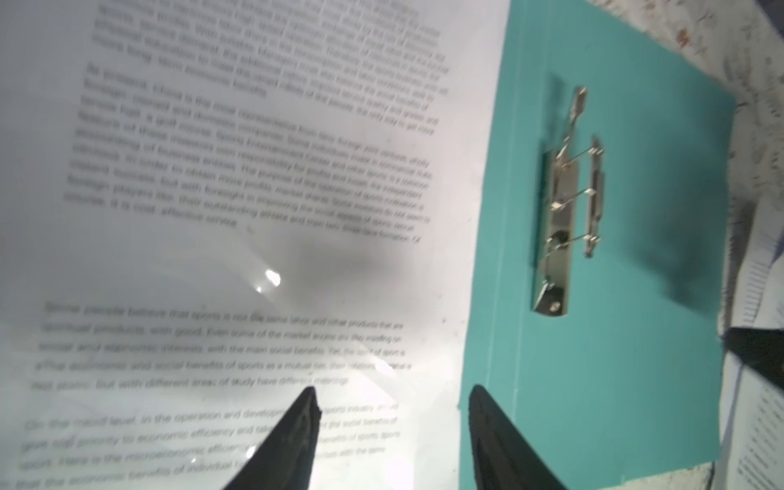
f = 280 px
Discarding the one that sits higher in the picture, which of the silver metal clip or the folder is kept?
the folder
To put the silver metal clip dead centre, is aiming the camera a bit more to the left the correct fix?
no
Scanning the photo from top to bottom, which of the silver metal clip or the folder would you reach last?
the folder
